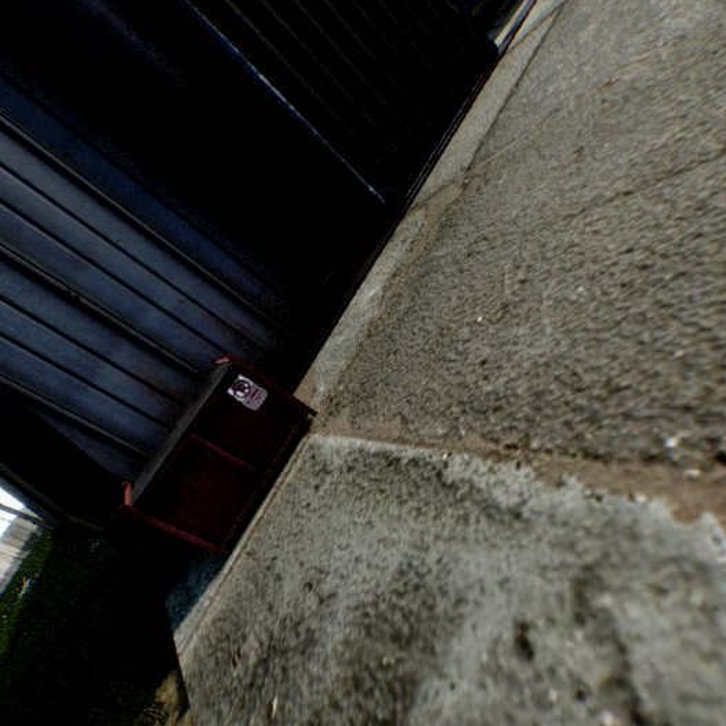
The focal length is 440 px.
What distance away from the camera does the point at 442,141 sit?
8.59 meters

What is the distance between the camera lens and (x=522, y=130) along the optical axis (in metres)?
5.81

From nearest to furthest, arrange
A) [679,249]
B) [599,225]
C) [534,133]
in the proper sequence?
[679,249]
[599,225]
[534,133]

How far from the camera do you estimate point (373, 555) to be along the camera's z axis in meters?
2.94

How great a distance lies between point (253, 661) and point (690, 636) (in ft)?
9.93

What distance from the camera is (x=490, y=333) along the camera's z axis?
3.51 m

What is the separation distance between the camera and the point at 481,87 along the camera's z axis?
29.6 feet

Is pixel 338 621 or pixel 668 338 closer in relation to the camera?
pixel 668 338

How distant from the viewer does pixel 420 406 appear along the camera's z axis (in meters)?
3.65

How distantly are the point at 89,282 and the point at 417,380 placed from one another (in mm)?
4565

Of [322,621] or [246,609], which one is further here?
[246,609]

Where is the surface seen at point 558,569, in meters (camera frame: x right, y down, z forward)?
(0.88, 0.93, 1.90)

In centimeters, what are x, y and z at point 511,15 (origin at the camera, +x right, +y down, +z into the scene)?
(371, -856, 1153)

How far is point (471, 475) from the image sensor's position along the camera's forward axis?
106 inches

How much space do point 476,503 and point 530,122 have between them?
17.2ft

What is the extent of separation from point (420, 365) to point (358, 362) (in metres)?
1.40

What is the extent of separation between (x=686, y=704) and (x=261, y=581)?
3.39 m

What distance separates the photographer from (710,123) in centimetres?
301

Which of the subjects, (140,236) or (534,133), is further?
(140,236)

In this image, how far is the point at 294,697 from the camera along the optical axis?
268cm

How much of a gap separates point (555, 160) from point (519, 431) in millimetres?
3226

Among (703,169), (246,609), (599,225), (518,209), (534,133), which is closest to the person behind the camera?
(703,169)

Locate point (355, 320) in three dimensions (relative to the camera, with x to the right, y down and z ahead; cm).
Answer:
(-10, -58, 644)
